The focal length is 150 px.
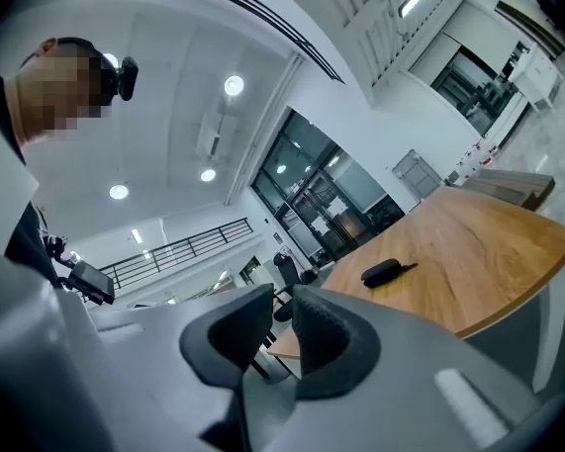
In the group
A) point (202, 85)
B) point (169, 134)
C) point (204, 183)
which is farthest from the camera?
point (204, 183)

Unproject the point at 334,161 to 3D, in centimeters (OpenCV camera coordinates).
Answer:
(136.0, -165.2, 352.9)

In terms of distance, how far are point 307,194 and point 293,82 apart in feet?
10.590

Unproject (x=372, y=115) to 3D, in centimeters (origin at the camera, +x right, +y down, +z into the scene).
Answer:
(183.8, -222.2, 228.4)

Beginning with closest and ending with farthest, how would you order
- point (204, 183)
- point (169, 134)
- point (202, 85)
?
1. point (202, 85)
2. point (169, 134)
3. point (204, 183)

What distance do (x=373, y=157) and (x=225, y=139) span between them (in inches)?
164.66

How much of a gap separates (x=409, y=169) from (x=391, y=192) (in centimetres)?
59.9

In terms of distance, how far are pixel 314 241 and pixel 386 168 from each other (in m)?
3.002

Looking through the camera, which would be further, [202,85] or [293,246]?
[293,246]

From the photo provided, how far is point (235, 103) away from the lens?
3.274 m

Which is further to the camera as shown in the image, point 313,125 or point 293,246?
point 293,246

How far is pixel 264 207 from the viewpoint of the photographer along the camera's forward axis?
546.1cm

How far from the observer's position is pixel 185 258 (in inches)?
166.52

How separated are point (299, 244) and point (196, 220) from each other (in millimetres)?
3891

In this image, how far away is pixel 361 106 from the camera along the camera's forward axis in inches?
91.81

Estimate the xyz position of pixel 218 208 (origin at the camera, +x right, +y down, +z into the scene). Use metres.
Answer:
(-2.653, -0.707, 5.880)

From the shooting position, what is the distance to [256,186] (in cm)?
574.2

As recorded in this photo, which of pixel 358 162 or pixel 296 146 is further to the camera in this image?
pixel 296 146

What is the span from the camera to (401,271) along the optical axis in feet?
1.370

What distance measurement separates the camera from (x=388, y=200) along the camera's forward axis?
2996mm

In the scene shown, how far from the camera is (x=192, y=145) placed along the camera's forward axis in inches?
153.93

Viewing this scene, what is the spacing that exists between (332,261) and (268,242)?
2.451 m

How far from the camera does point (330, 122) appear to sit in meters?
2.917
